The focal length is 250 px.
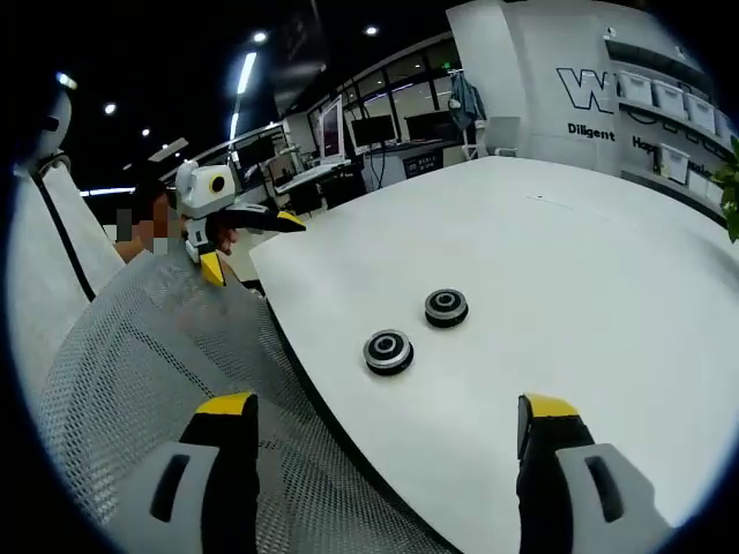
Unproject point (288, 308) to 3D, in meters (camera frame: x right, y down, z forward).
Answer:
(-0.131, 0.036, 0.336)

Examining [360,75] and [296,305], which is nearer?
[296,305]

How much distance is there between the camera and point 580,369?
0.143 m

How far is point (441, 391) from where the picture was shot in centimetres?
17.7

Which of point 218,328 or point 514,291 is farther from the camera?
point 514,291

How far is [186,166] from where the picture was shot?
0.744 feet

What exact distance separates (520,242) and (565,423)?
31.9cm

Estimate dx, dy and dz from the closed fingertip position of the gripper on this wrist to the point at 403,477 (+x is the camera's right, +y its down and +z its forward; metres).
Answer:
(0.013, 0.069, 0.001)

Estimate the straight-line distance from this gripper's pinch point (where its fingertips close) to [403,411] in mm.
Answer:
62

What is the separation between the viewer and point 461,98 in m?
1.804

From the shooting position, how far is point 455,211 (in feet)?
1.568

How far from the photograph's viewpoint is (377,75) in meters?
3.076

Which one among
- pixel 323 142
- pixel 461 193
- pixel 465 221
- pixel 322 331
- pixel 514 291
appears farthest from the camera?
pixel 323 142

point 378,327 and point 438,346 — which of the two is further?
point 378,327

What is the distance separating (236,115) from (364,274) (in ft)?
15.726

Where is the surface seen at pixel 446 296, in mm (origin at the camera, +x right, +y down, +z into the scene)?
(68, 13, 242)

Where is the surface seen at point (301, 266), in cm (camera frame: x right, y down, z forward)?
(-14.5, -3.3, 44.4)

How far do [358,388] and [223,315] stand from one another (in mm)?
171

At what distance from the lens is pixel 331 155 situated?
0.772 metres

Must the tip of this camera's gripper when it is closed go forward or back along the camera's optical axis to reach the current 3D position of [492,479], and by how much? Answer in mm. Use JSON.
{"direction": "back", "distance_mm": 19}

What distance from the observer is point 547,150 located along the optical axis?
1015 mm

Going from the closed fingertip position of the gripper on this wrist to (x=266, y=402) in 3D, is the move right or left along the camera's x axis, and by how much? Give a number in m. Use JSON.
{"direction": "left", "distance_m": 0.101}

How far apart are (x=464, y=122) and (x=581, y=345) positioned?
2.525 meters

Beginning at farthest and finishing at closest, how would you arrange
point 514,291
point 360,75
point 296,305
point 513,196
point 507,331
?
point 360,75
point 513,196
point 296,305
point 514,291
point 507,331

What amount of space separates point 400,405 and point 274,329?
221mm

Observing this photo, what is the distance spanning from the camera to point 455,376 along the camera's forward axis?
185 mm

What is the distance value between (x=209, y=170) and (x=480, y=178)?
0.733 metres
